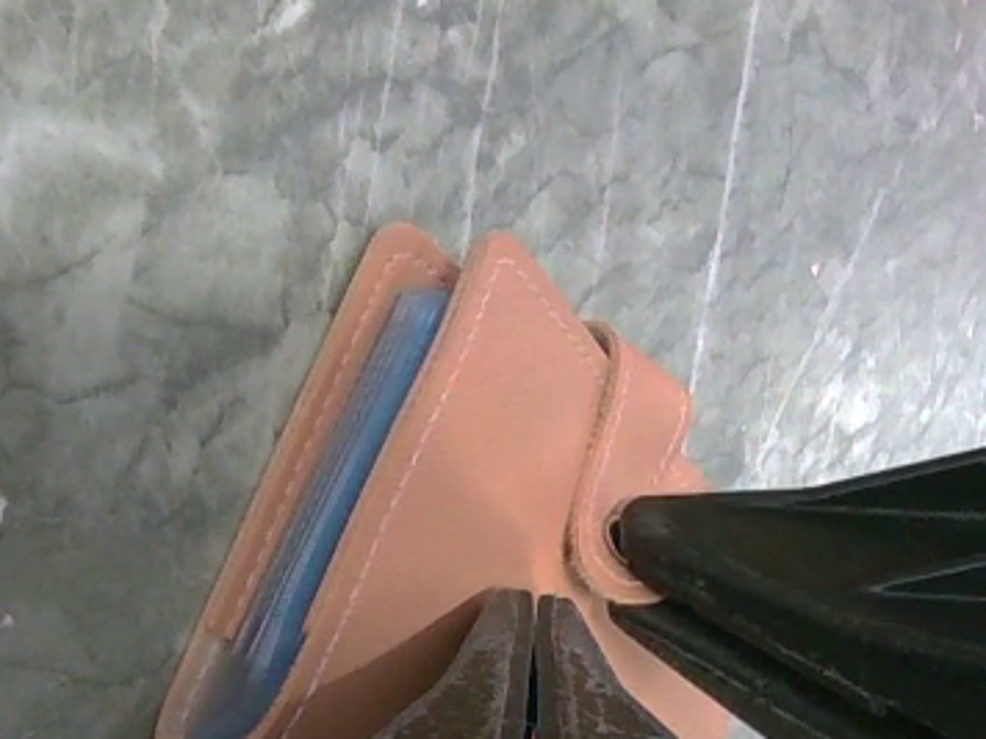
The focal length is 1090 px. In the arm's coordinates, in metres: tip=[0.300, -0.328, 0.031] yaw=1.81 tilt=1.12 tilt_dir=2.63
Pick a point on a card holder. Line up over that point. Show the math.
Card holder: pixel (533, 422)
Spot straight below the gripper: (554, 619)
Gap right in the picture ≈ 0.002 m
Gap up in the picture ≈ 0.026 m
Picture right, in the arm's axes = (cos(yaw), sin(yaw)) = (cos(1.81), sin(1.81)) = (-0.237, 0.972)
Picture up, in the arm's axes = (-sin(yaw), cos(yaw)) = (-0.972, -0.237)
Move = gap right × picture right + gap up × picture up = 0.002 × (-0.237, 0.972) + 0.026 × (-0.972, -0.237) = (-0.026, -0.004) m
Goal = tip + move = (0.300, -0.328) + (-0.026, -0.004) = (0.274, -0.332) m
Distance to move = √((-0.026)² + (-0.004)²) = 0.026 m
Lined up already (within 0.02 m)? 0.026 ≥ 0.02, so no
